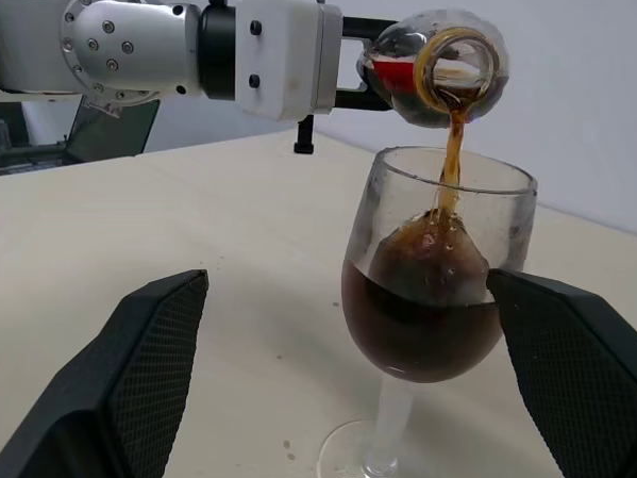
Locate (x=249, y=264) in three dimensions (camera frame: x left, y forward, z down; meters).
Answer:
(0.069, 0.418, 0.025)

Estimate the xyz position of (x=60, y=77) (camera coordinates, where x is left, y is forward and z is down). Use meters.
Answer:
(0.133, 0.212, -0.083)

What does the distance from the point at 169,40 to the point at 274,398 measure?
217 mm

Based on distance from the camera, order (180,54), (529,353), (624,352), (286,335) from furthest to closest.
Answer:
(286,335) > (180,54) > (529,353) > (624,352)

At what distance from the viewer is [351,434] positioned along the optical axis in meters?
0.256

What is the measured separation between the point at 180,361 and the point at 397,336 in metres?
0.093

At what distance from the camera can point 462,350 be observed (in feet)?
0.497

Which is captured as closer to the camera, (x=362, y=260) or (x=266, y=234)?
(x=362, y=260)

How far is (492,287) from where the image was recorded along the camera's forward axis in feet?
0.336

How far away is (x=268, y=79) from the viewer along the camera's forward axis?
16.7 centimetres

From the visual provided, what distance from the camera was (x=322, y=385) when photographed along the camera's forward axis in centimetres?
28.8

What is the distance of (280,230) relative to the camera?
1.614 ft

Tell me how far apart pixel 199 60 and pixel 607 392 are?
0.693ft

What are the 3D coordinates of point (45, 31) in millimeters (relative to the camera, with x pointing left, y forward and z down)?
(134, 202, -102)

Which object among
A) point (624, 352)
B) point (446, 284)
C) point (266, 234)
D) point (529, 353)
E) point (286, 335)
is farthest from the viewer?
point (266, 234)

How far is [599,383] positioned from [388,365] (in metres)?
0.105

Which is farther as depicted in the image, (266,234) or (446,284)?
(266,234)

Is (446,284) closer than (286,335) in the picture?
Yes

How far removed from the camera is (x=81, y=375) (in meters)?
0.059

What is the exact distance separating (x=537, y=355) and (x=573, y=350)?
1.2 centimetres

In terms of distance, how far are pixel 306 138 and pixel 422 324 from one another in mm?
131

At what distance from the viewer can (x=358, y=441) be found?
0.829ft

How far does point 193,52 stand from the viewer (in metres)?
0.208
